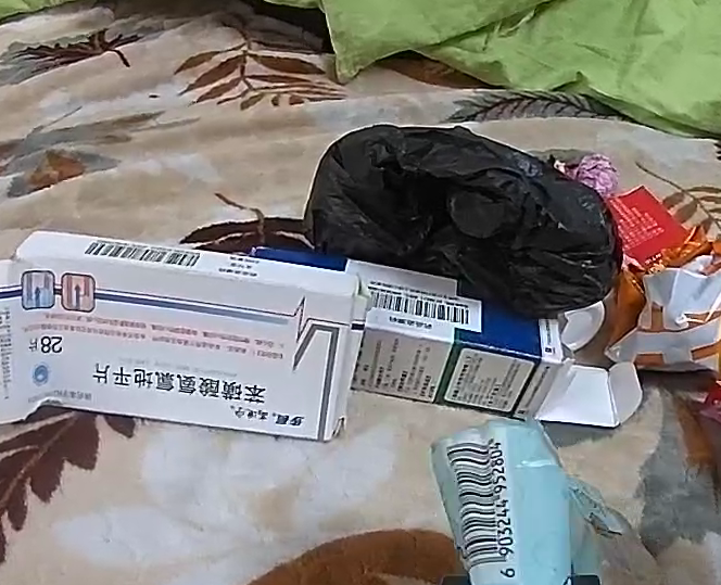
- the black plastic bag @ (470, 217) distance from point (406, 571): 10.7 centimeters
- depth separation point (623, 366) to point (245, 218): 5.9 centimeters
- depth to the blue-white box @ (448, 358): 21.4 centimeters
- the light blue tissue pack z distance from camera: 9.7 centimeters
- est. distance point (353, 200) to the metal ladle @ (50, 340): not in view
